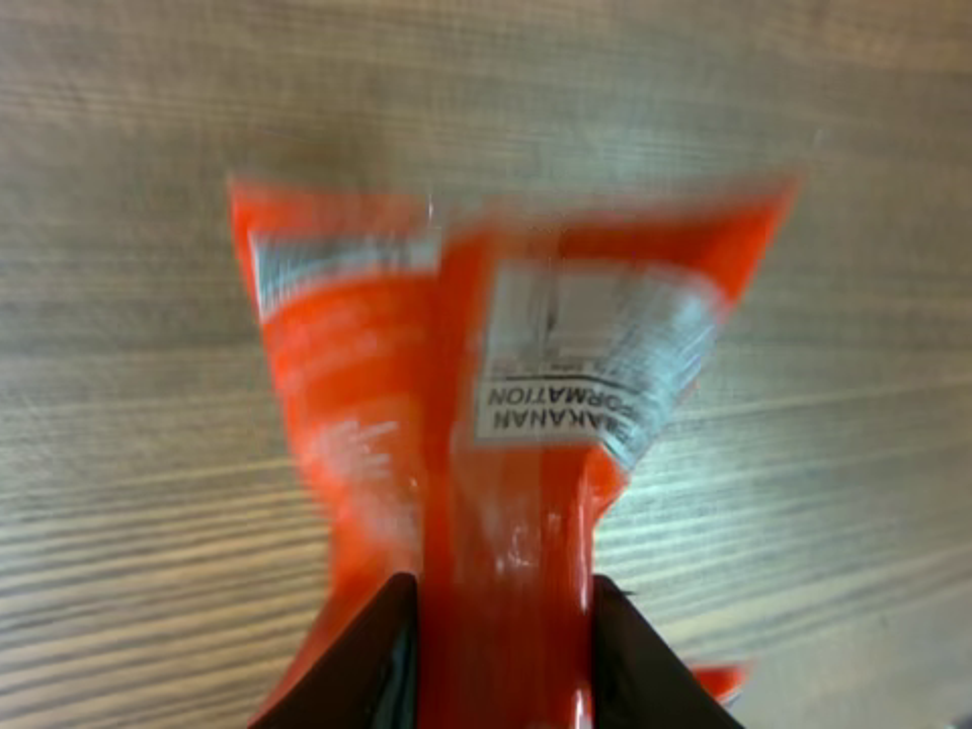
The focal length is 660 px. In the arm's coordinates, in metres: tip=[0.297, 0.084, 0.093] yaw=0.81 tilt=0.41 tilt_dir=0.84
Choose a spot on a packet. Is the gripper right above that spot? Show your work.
Packet: at (487, 438)
Where the gripper would land: (498, 603)
Error right in the image ≈ 0.001 m
Error up in the image ≈ 0.023 m
Image right, in the arm's axes = (cos(yaw), sin(yaw)) = (cos(0.81), sin(0.81)) = (0.689, 0.724)
Image up, in the arm's axes = (-sin(yaw), cos(yaw)) = (-0.724, 0.689)
Move = error right × image right + error up × image up = 0.001 × (0.689, 0.724) + 0.023 × (-0.724, 0.689) = (-0.016, 0.017) m
Target = tip + move = (0.297, 0.084) + (-0.016, 0.017) = (0.281, 0.101) m
Length of the move = √((-0.016)² + 0.017²) = 0.023 m
Lined up (within 0.02 m)? 0.023 ≥ 0.02, so no
